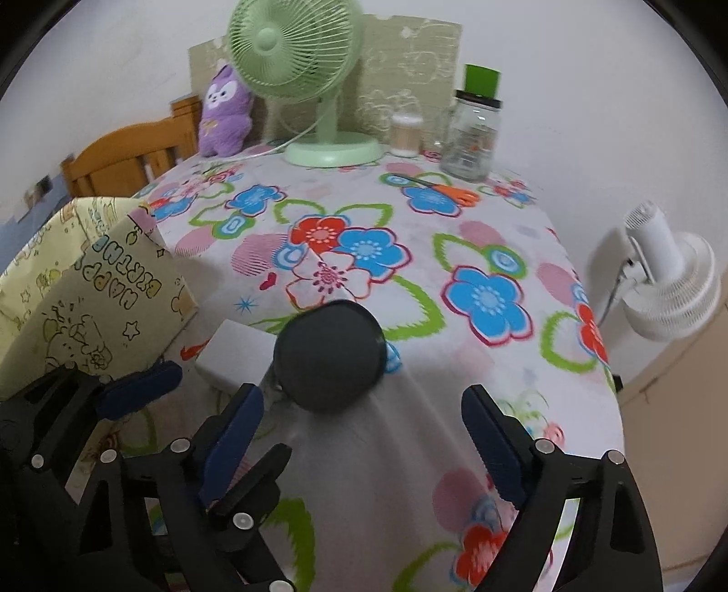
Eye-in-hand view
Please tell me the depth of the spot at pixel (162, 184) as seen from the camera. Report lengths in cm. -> About 38.7 centimeters from the camera.
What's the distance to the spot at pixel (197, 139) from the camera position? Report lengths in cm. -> Roughly 50.3 centimeters from the viewpoint.
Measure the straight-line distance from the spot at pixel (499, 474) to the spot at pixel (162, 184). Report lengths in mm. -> Close to 599 millimeters.
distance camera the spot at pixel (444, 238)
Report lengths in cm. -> 26.8 centimeters or so.
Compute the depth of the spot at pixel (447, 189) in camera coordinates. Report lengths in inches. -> Its depth is about 13.8 inches.
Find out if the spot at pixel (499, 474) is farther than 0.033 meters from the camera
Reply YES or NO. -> YES
